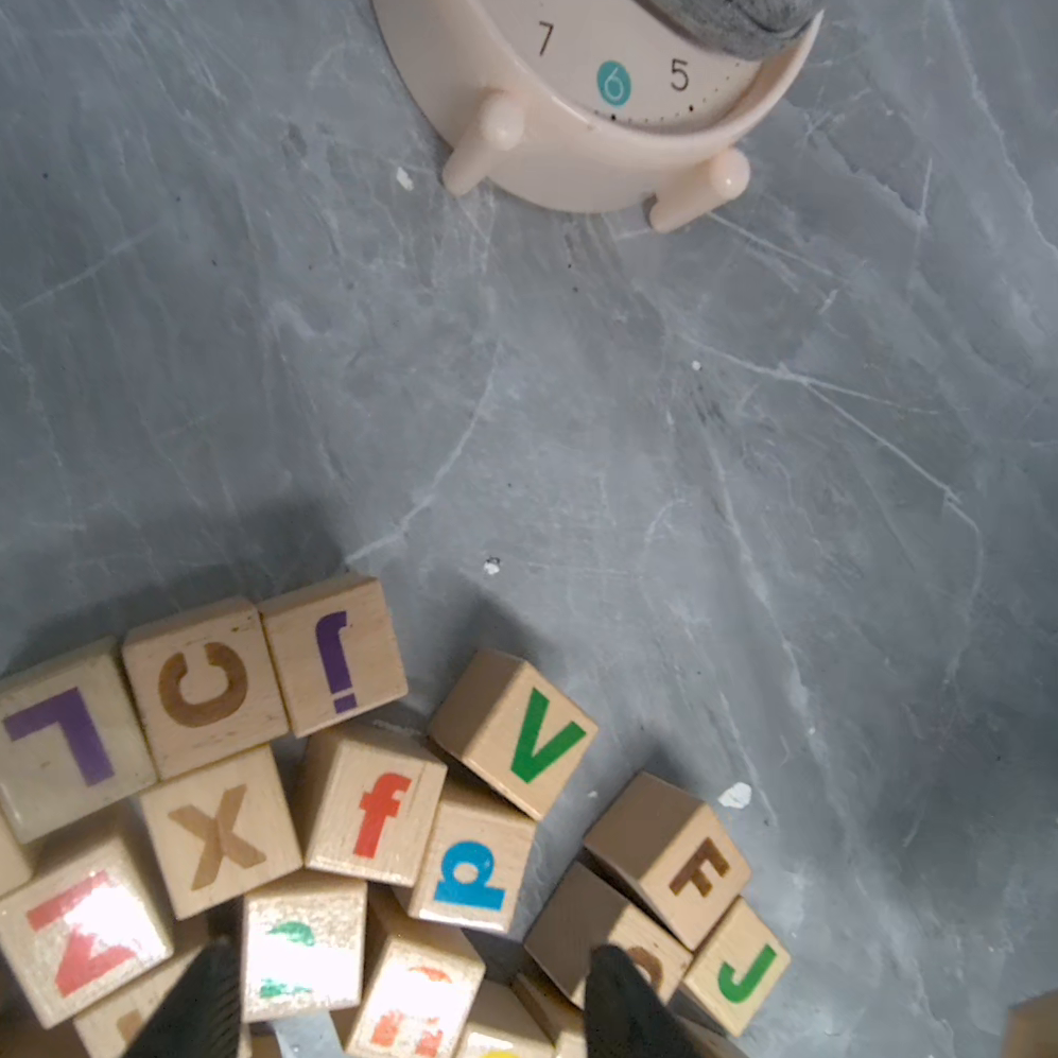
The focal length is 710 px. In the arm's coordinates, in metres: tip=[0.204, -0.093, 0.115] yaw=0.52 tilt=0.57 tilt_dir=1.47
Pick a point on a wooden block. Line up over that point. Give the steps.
Wooden block: pixel (508, 726)
Where the gripper would land: (306, 800)
Gap right in the picture: about 0.050 m
Gap up in the picture: about 0.014 m
Picture right, in the arm's axes = (cos(yaw), sin(yaw)) = (cos(0.52), sin(0.52)) = (0.868, 0.497)
Picture up, in the arm's axes = (-sin(yaw), cos(yaw)) = (-0.497, 0.868)
Move = gap right * picture right + gap up * picture up = 0.050 * (0.868, 0.497) + 0.014 * (-0.497, 0.868) = (0.036, 0.037) m
Goal = tip + move = (0.204, -0.093) + (0.036, 0.037) = (0.240, -0.056) m
Length of the move = sqrt(0.036^2 + 0.037^2) = 0.052 m
Already lined up (within 0.02 m)? 0.052 >= 0.02, so no
